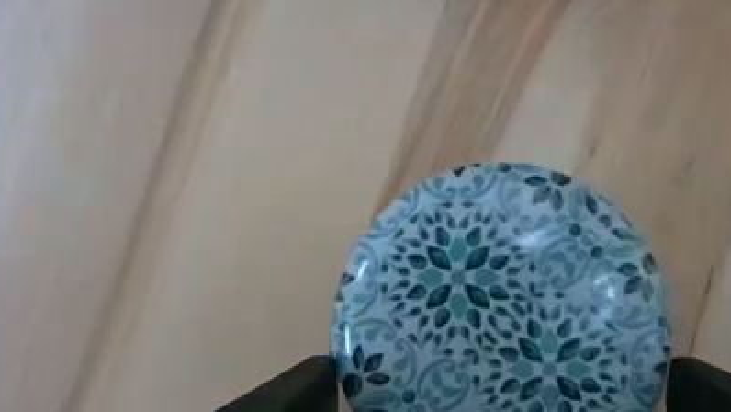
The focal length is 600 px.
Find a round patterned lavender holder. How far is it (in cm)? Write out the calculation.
Location: (502, 326)
Endpoints: (331, 332), (669, 332)
Size in the image = 669 - 331 = 338 px
Real size ≈ 6.1 cm
Depth = focal length * real size / size in the image = 600 * 6.1 / 338 = 10.8 cm
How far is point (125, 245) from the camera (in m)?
0.148
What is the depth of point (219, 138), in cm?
15.0
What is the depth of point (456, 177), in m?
0.109
